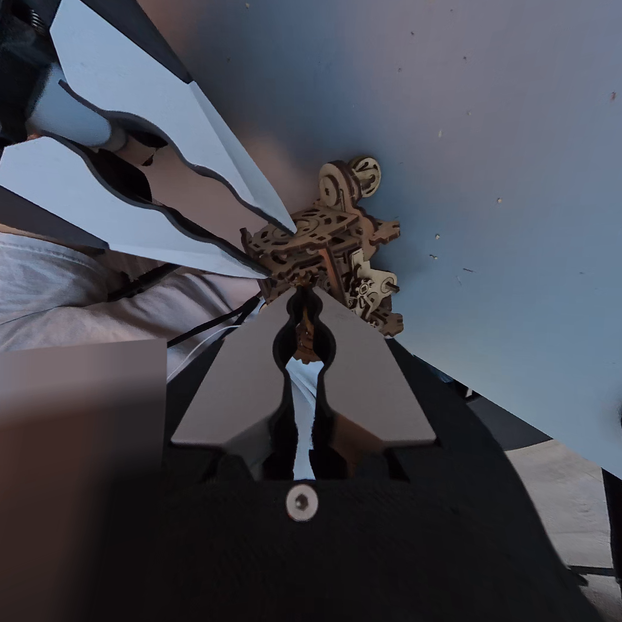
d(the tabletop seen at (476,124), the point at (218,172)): 4.3 inches
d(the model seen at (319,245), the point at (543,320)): 5.2 inches
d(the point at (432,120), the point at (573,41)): 1.8 inches
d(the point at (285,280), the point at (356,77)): 4.0 inches
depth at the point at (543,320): 6.1 inches
